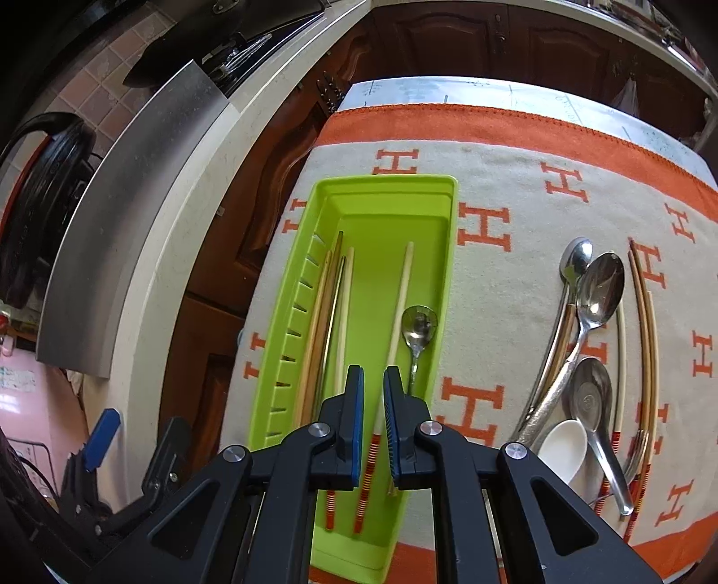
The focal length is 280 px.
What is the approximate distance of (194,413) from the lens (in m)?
0.248

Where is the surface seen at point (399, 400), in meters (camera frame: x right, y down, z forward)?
(0.010, 0.033, 0.095)

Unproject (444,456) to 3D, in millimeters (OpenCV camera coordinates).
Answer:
(20, 40, 65)

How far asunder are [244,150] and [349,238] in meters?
0.158

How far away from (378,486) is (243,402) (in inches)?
5.60

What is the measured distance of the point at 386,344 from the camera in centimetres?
20.7

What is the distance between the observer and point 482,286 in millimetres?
200

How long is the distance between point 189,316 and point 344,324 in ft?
0.548

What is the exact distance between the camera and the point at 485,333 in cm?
19.0

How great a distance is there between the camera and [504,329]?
18.7cm

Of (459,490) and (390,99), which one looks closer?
(459,490)

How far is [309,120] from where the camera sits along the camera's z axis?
0.356 meters

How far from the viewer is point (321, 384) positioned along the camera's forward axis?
0.208m

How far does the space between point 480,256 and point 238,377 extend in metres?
0.243

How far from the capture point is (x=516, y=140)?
0.228m

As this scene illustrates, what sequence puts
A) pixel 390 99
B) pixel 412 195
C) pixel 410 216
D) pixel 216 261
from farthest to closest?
pixel 390 99 → pixel 216 261 → pixel 410 216 → pixel 412 195

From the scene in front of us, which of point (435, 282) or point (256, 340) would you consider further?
point (256, 340)

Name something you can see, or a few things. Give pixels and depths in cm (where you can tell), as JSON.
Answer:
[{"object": "cloth", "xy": [516, 180], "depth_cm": 21.5}, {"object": "white ceramic soup spoon", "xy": [563, 449], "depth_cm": 14.3}, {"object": "lime-green plastic tray", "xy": [442, 252]}, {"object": "small metal spoon", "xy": [420, 326], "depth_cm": 19.1}]
